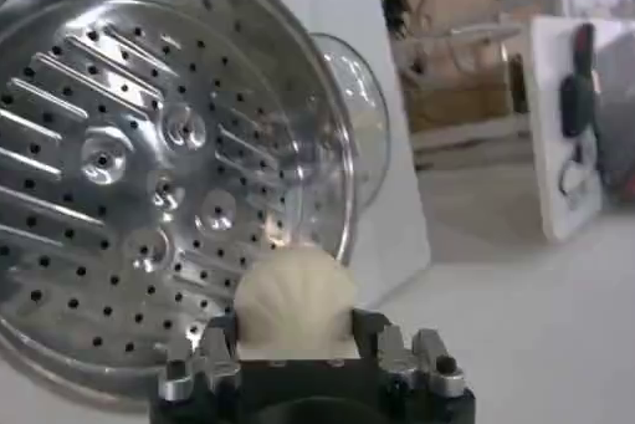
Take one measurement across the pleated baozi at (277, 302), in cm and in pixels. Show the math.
Actual size ≈ 6.0 cm
Edges: (235, 302), (354, 302)
Size in the image = 354 − 235 = 119 px
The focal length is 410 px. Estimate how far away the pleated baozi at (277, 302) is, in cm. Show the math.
Depth = focal length × actual size ÷ size in the image = 410 × 6.0 ÷ 119 = 20.7 cm
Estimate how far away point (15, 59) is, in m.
0.256
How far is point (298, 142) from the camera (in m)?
0.396
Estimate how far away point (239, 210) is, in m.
0.365
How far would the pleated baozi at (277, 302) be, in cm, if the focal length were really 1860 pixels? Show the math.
Depth = focal length × actual size ÷ size in the image = 1860 × 6.0 ÷ 119 = 93.8 cm
